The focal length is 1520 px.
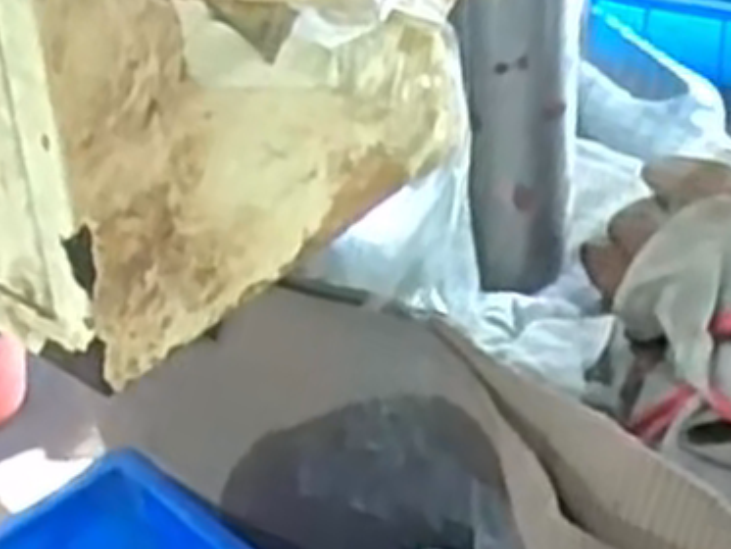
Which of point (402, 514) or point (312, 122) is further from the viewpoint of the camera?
point (402, 514)

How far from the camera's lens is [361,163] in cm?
57.5

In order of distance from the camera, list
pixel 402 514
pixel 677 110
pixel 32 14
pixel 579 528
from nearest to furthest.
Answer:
1. pixel 32 14
2. pixel 579 528
3. pixel 402 514
4. pixel 677 110

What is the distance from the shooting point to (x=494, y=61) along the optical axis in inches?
27.46

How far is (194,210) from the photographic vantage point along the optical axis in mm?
509

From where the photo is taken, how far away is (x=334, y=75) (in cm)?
54.0

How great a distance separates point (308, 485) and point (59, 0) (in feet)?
1.300

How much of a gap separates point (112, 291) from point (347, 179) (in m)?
0.115

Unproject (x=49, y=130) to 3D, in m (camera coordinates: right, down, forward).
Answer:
(-0.095, -0.043, 0.453)

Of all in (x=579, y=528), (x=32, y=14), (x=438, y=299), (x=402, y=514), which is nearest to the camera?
(x=32, y=14)

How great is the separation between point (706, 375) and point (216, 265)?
213 mm

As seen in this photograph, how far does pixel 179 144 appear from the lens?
0.491 metres

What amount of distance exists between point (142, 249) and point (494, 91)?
25.7cm

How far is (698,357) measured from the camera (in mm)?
628

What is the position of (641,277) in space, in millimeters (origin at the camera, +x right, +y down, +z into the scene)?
(121, 1, 688)

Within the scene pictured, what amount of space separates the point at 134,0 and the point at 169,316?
11.9 centimetres

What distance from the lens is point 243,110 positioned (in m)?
0.510

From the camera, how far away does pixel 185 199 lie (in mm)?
503

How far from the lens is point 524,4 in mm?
688

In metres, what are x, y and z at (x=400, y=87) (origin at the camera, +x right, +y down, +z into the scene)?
(0.013, -0.071, 0.577)

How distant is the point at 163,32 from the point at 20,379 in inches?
67.18

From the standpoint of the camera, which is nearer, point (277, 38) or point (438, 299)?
point (277, 38)
